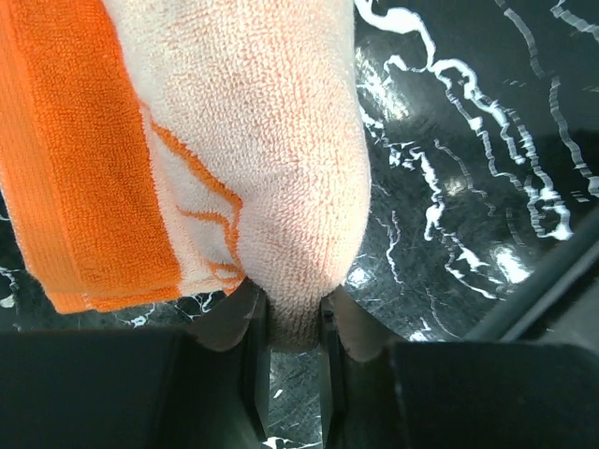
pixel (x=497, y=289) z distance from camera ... 23.0 cm
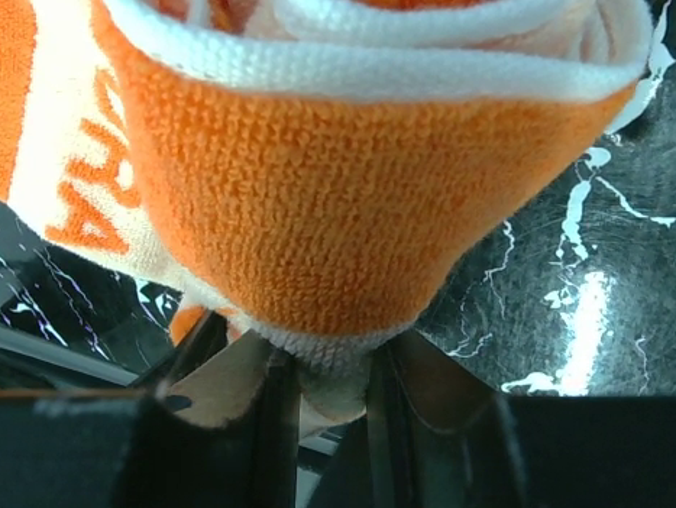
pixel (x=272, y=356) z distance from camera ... 9.9 cm
